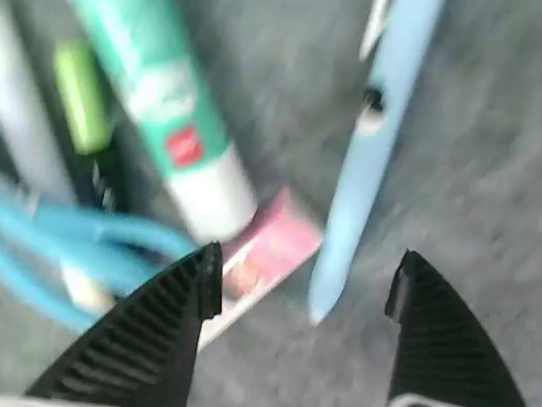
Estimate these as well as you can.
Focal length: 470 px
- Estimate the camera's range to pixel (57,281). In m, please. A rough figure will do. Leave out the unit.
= 0.17
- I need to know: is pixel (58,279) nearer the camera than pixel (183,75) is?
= no
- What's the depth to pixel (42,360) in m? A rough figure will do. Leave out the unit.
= 0.19
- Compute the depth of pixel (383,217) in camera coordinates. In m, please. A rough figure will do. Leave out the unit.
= 0.15
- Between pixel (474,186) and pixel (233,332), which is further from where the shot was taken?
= pixel (233,332)
